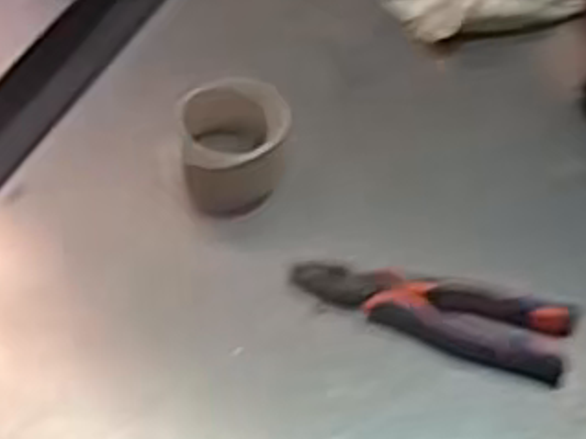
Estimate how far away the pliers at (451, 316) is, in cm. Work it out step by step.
Edges: (288, 273), (564, 358)
Physical size across the view ≈ 19.8 cm
Apparent size = √((564 − 288)² + (358 − 273)²) = 289 px
Focal length ≈ 1160 px
Distance = focal length × physical size / apparent size = 1160 × 19.8 / 289 = 79.5 cm
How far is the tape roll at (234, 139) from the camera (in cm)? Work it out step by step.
Edges: (231, 78), (231, 217)
Physical size across the view ≈ 10.3 cm
Apparent size = 217 − 78 = 139 px
Distance = focal length × physical size / apparent size = 1160 × 10.3 / 139 = 86.0 cm
